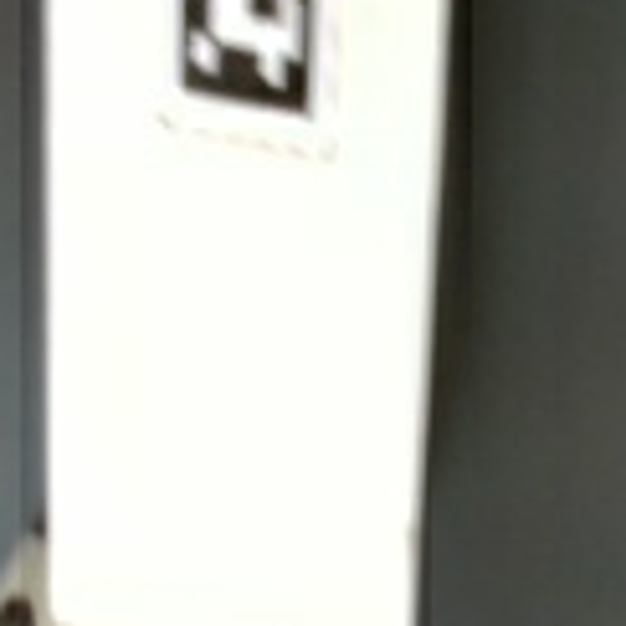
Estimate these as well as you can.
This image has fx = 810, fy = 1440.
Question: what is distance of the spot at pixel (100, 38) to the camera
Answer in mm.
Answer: Close to 119 millimetres.

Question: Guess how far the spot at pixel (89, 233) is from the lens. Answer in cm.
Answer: The camera is 12.5 centimetres from the spot at pixel (89, 233).

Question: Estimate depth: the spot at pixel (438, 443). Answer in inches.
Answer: That's 6.3 inches.

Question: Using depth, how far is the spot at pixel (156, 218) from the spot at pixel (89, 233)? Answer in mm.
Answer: I'd say 10 millimetres.

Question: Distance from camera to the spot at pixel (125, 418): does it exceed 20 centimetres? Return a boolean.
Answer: False

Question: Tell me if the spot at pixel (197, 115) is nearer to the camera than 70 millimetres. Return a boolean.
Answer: False

